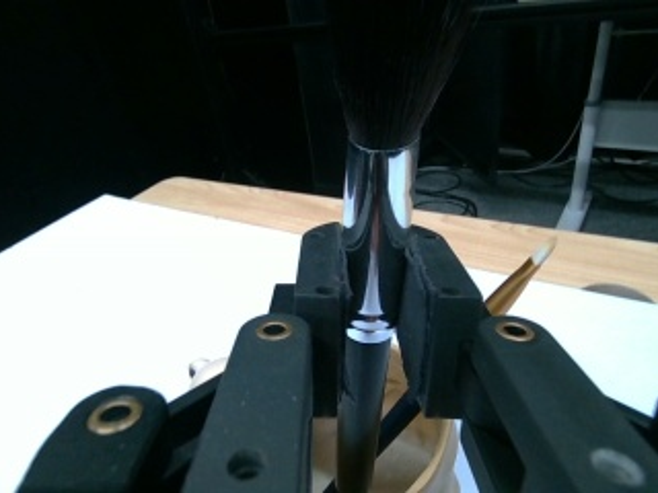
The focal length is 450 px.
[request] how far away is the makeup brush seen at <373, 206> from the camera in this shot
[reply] Approx. 8.8cm
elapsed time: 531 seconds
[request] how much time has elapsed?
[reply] 531 seconds have elapsed.
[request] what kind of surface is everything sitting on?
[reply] it's a table with a white top and a light wood-look strip along the far edge.
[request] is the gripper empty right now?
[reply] no, it's holding something
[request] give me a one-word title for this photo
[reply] brush
